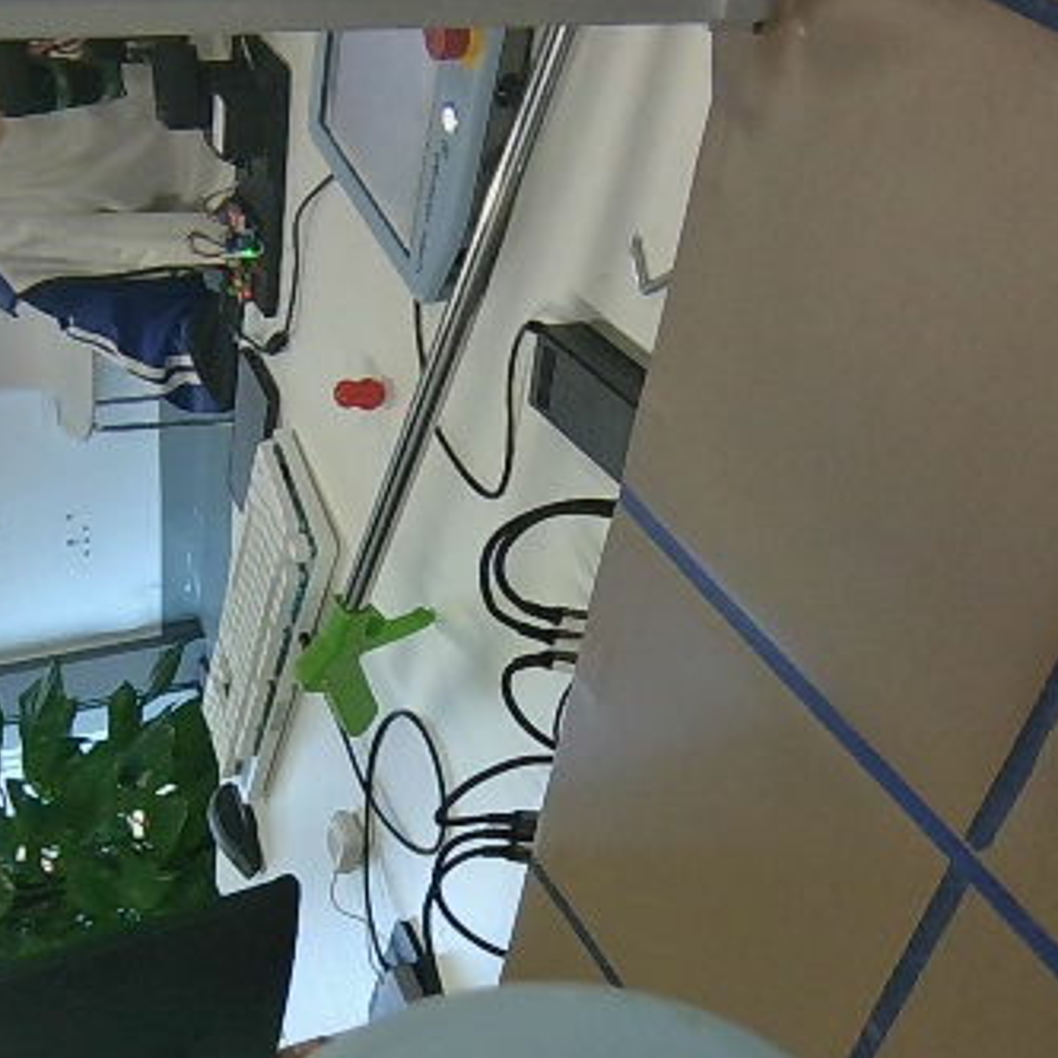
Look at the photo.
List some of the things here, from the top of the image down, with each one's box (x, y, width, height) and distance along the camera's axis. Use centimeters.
1. red push button: [423, 29, 50, 31], 76.6 cm
2. black power adapter: [531, 321, 114, 159], 75.7 cm
3. white keyboard: [203, 429, 134, 368], 124.1 cm
4. green plastic part: [295, 604, 140, 133], 101.0 cm
5. black computer mouse: [207, 782, 57, 98], 160.2 cm

